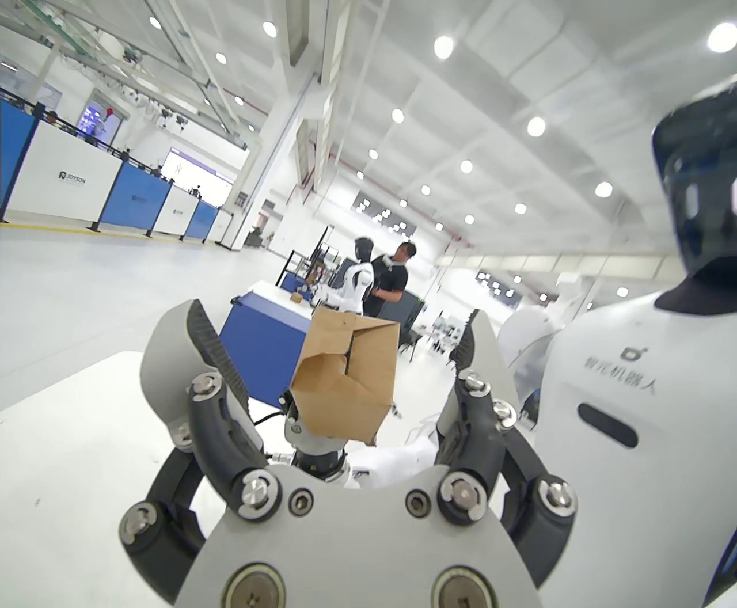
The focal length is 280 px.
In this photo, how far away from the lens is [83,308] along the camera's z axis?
188.0 cm

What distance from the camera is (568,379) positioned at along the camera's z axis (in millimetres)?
335

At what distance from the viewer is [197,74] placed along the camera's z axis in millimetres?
4681

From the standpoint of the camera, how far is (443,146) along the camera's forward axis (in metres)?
5.071

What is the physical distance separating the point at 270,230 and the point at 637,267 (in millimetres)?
7946

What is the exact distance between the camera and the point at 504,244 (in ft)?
22.556

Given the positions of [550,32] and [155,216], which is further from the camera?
[155,216]

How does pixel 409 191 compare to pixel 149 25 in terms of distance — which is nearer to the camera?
pixel 149 25

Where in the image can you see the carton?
(352,380)

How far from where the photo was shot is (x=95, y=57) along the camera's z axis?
4.508 meters

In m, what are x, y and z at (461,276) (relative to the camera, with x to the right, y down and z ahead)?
(2.762, -0.958, 7.360)

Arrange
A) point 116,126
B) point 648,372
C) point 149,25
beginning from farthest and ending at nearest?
point 116,126, point 149,25, point 648,372

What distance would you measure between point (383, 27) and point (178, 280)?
4.212 metres

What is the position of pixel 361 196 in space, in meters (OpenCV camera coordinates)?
(0.093, -3.067, 7.262)

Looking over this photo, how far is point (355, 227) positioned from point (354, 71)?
11.522ft

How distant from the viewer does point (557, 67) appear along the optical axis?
2918 mm

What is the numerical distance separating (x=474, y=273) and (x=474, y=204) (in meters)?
1.826

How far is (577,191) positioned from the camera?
4.503m
